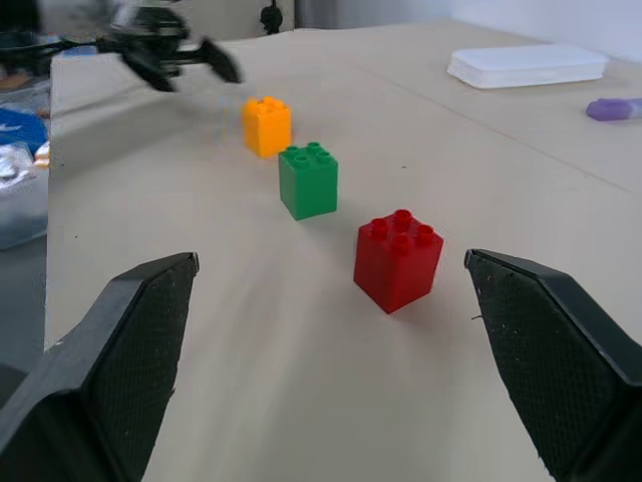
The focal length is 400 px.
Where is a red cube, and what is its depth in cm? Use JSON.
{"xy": [397, 248], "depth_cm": 18.2}
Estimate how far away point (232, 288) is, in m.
0.22
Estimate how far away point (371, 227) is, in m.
0.20
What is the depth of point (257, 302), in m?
0.21
